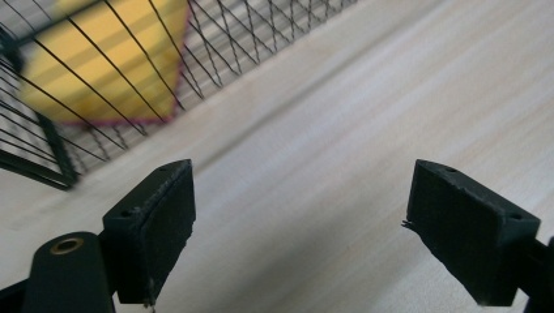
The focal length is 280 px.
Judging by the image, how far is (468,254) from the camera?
0.236 ft

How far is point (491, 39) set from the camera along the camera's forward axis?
0.170 m

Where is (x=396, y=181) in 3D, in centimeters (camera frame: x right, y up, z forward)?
(6.2, -1.3, 14.4)

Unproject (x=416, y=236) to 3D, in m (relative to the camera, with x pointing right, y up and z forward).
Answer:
(0.067, -0.039, 0.134)

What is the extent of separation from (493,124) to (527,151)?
2.0 centimetres

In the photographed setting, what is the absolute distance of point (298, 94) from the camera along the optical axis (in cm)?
16.7

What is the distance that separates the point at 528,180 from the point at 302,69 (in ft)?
0.431

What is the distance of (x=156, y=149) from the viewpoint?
0.162 meters

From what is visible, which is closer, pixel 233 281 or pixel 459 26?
pixel 233 281

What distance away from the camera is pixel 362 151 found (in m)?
0.151

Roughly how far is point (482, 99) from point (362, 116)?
6.7 cm

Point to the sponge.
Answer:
(111, 59)

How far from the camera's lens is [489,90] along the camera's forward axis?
6.22 inches

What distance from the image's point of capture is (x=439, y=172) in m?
0.083

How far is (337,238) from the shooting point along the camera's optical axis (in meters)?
0.137

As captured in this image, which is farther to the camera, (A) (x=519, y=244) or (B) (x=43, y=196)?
(B) (x=43, y=196)

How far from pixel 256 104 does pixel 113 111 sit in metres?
0.083

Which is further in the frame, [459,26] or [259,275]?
[459,26]
